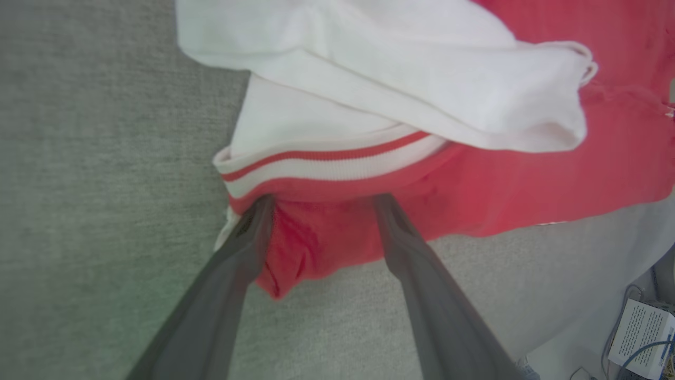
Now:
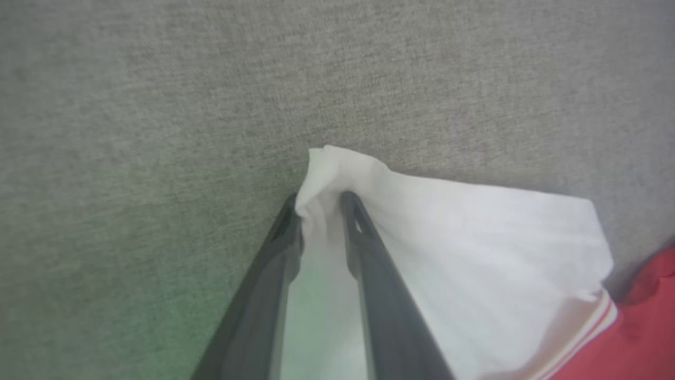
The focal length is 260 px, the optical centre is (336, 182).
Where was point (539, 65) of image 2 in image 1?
out of view
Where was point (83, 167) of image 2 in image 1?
out of view
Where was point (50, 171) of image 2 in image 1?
out of view
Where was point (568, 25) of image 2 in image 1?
out of view
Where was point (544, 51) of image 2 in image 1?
out of view
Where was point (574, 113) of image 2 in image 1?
out of view
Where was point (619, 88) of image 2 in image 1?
out of view
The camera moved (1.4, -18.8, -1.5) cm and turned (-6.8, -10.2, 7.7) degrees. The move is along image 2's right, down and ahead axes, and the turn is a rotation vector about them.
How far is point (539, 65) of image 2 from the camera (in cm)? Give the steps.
In image 1: out of view, so can't triangulate
Estimated depth ≈ 10.2 cm
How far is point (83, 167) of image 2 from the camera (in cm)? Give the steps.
In image 1: out of view, so can't triangulate
Estimated depth ≈ 7.6 cm
